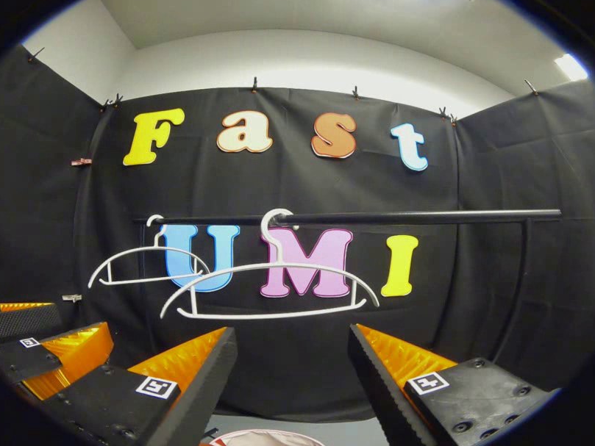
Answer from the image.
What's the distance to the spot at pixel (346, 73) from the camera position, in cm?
110.1 cm.

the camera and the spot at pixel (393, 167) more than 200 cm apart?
No.

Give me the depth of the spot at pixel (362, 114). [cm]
100.8 cm.

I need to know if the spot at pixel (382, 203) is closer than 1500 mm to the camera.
Yes.

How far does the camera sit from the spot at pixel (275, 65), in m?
1.027 m.

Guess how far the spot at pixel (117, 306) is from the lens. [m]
0.742 m.

